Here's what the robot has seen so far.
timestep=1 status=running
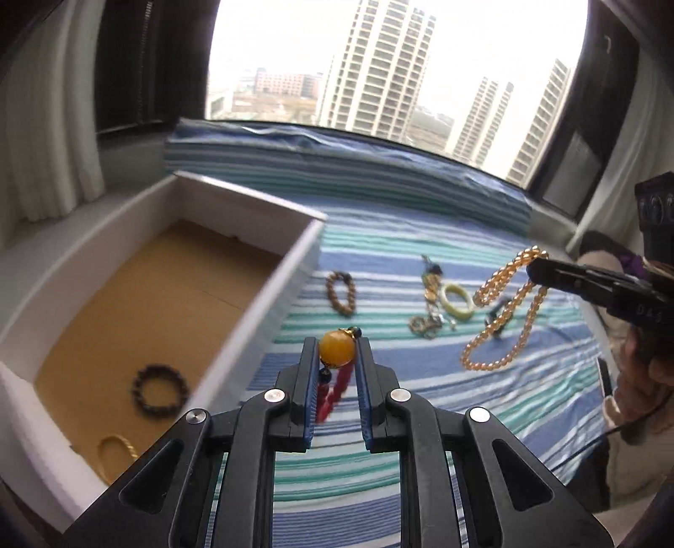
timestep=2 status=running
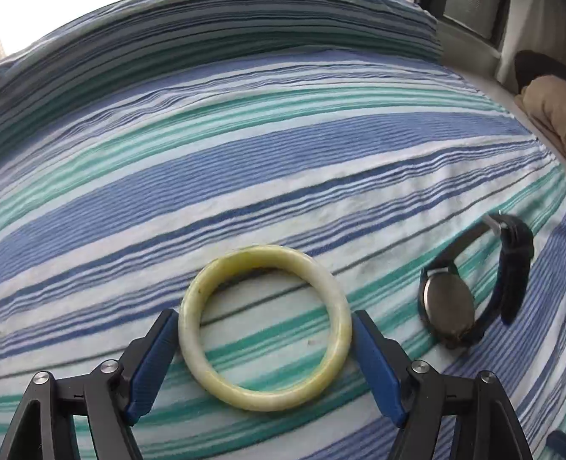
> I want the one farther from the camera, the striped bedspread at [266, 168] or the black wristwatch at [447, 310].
striped bedspread
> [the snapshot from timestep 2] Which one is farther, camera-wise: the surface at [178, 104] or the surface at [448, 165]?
surface at [178, 104]
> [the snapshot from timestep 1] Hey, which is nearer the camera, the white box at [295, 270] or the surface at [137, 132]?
white box at [295, 270]
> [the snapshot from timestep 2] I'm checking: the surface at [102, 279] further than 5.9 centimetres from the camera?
Yes.
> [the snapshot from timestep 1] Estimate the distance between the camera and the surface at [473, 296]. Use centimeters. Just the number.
47.7
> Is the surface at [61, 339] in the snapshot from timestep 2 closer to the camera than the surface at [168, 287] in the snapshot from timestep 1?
Yes.
